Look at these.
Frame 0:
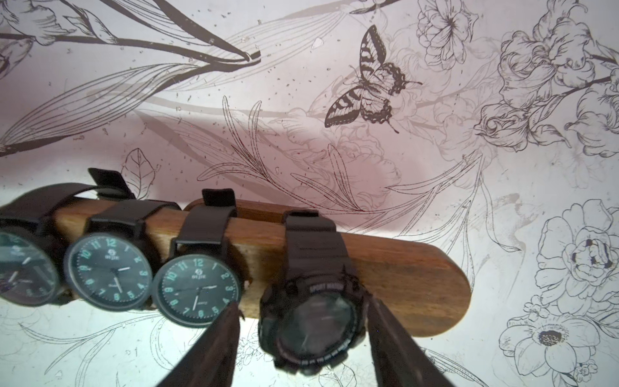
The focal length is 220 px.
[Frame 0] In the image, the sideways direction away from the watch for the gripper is right.
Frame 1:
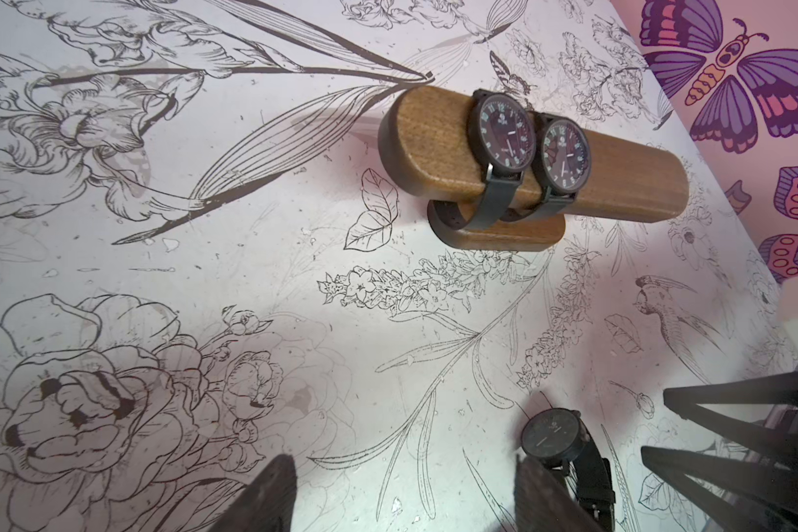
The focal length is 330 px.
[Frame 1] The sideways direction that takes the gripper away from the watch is left.
